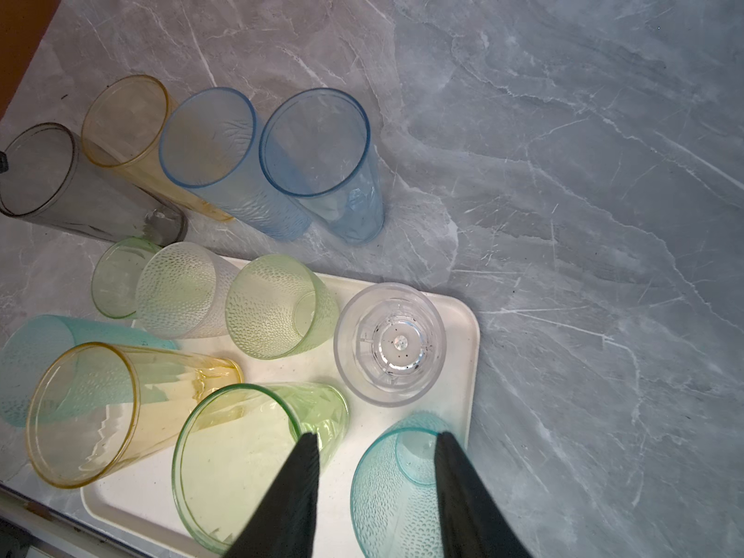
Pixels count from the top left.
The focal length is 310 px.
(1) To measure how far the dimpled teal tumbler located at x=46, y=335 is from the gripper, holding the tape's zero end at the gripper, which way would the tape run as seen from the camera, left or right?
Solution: left
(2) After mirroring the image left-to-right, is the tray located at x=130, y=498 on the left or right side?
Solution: right
